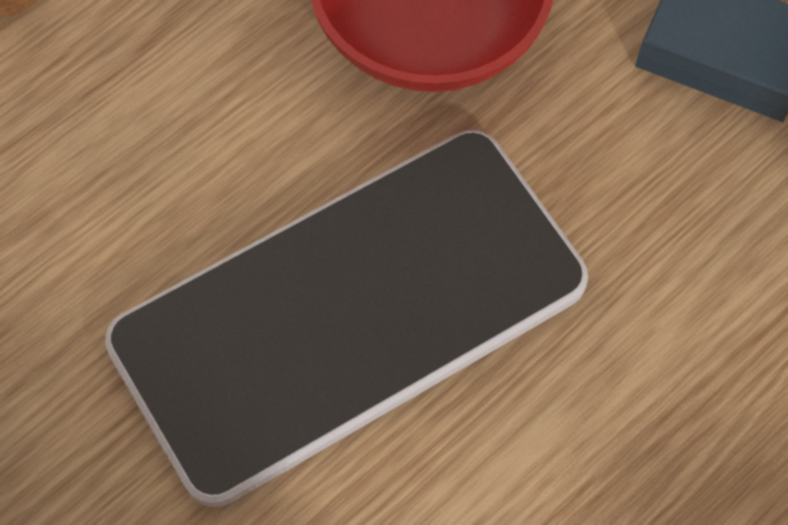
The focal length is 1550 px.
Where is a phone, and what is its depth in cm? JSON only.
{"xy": [343, 315], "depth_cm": 50.0}
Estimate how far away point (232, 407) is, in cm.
48.7
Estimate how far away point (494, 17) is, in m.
0.552
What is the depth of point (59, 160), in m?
0.531
